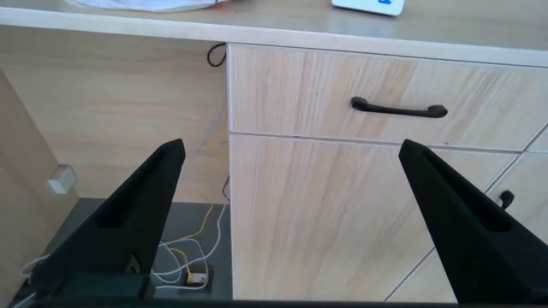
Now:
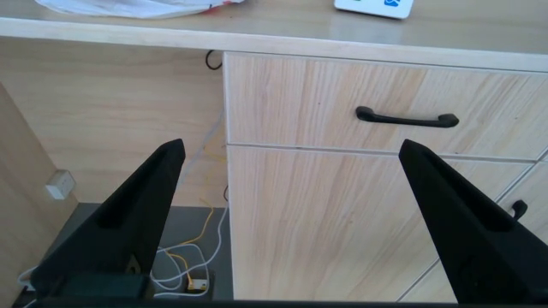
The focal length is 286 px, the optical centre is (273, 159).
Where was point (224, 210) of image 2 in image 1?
[223, 205]
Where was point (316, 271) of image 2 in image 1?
[313, 262]
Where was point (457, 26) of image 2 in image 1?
[447, 24]
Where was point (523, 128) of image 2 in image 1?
[508, 120]
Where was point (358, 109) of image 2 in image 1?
[353, 99]
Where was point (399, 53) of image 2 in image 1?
[391, 46]
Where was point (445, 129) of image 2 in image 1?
[435, 119]
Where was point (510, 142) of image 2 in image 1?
[496, 133]
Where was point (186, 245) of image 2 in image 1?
[185, 240]
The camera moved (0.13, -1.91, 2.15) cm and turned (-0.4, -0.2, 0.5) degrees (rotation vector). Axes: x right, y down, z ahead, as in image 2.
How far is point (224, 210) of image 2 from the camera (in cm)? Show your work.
Same point in image 1: (223, 205)
Lens distortion: small
Without the rotation = (223, 205) rotated by (0.4, 0.2, -0.5) degrees = (224, 203)
Shift in y = 203 - 210 = -7 px, too small to triangulate
Estimated depth: about 125.6 cm
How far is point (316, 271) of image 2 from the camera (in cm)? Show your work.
Same point in image 1: (313, 262)
Lens distortion: small
Without the rotation = (313, 262) rotated by (0.4, 0.2, -0.5) degrees = (315, 259)
Shift in y = 259 - 271 = -12 px
Pixels from centre = 259 - 159 = 100 px
Depth = (focal length * move down - pixels from centre * move ahead) / shift = (286 * (-1.91) - 100 * 2.15) / (-12) = (-546.26 - 215) / (-12) = -761.26 / (-12) = 63.4 cm
